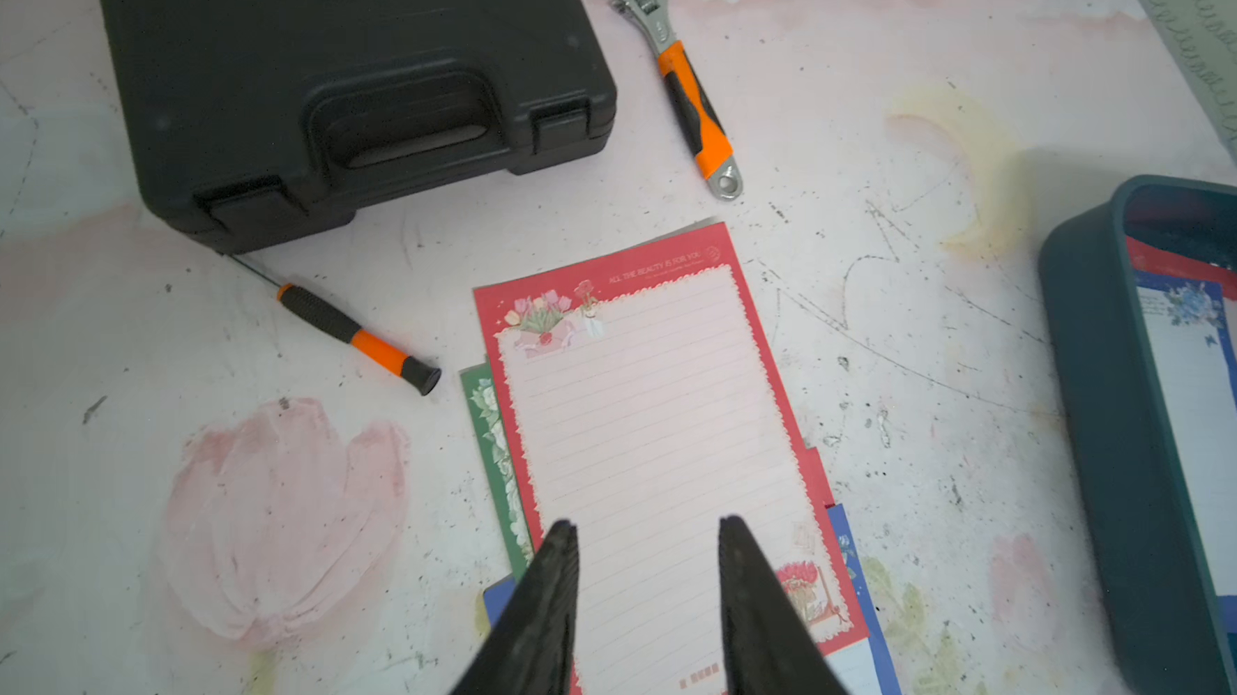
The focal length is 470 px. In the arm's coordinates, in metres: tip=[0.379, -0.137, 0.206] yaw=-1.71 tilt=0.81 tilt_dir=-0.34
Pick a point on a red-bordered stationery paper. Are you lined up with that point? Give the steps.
Red-bordered stationery paper: at (651, 429)
Where the gripper would land, going straight down: (581, 483)
Error right in the image ≈ 0.041 m
Error up in the image ≈ 0.028 m
Image right, in the arm's axes = (cos(yaw), sin(yaw)) = (cos(-1.71), sin(-1.71)) = (-0.139, -0.990)
Image up, in the arm's axes = (-sin(yaw), cos(yaw)) = (0.990, -0.139)
Move = error right × image right + error up × image up = 0.041 × (-0.139, -0.990) + 0.028 × (0.990, -0.139) = (0.022, -0.044) m
New position = tip + move = (0.379, -0.137) + (0.022, -0.044) = (0.401, -0.181) m
Length of the move = √(0.022² + (-0.044)²) = 0.049 m
Lined up (within 0.02 m)? 0.049 ≥ 0.02, so no
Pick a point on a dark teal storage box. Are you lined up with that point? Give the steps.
Dark teal storage box: at (1190, 668)
Where the gripper would land, going straight down: (581, 483)
Error right in the image ≈ 0.342 m
Error up in the image ≈ -0.092 m
Image right, in the arm's axes = (cos(yaw), sin(yaw)) = (cos(-1.71), sin(-1.71)) = (-0.139, -0.990)
Image up, in the arm's axes = (-sin(yaw), cos(yaw)) = (0.990, -0.139)
Move = error right × image right + error up × image up = 0.342 × (-0.139, -0.990) + (-0.092) × (0.990, -0.139) = (-0.139, -0.326) m
New position = tip + move = (0.379, -0.137) + (-0.139, -0.326) = (0.240, -0.463) m
Length of the move = √((-0.139)² + (-0.326)²) = 0.354 m
Lined up (within 0.02 m)? 0.354 ≥ 0.02, so no
